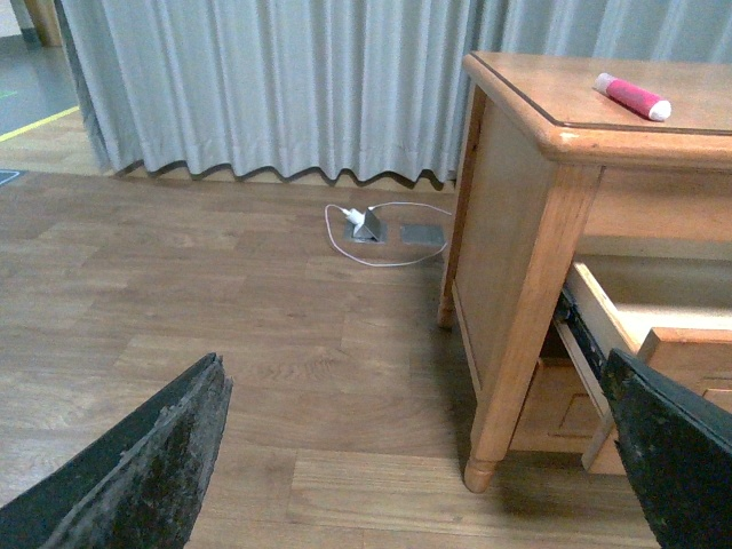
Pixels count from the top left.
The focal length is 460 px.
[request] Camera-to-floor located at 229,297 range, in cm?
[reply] The depth is 105.5 cm.
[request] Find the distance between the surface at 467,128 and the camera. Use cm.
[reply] Roughly 70.8 cm from the viewpoint.
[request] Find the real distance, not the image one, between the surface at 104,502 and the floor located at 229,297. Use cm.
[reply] About 103.3 cm apart.
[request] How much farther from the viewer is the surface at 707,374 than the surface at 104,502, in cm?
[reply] 24.0 cm, approximately.
